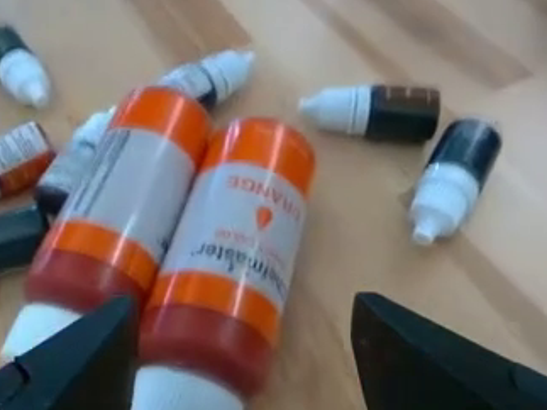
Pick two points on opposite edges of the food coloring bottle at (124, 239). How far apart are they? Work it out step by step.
Physical span: about 2.9 cm
Opposite edges: (62, 212), (161, 256)
Apparent span = sqrt((161 - 62)^2 + (256 - 212)^2) = 108 px
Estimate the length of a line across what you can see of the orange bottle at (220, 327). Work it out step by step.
Physical span: about 3.2 cm
Opposite edges: (148, 305), (275, 345)
Apparent span = sqrt((275 - 148)^2 + (345 - 305)^2) = 133 px
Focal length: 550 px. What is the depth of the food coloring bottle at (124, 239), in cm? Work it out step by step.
Distance from the camera = focal length * physical span / apparent span = 550 * 2.9 / 108 = 14.8 cm
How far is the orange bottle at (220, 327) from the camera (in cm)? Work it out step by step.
Distance from the camera = focal length * physical span / apparent span = 550 * 3.2 / 133 = 13.2 cm
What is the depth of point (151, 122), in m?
0.17
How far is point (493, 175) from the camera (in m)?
0.19
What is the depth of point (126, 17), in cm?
26.5
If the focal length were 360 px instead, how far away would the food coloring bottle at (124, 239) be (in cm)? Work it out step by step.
Distance from the camera = focal length * physical span / apparent span = 360 * 2.9 / 108 = 9.7 cm
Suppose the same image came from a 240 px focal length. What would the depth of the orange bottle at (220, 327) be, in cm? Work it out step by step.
Distance from the camera = focal length * physical span / apparent span = 240 * 3.2 / 133 = 5.8 cm
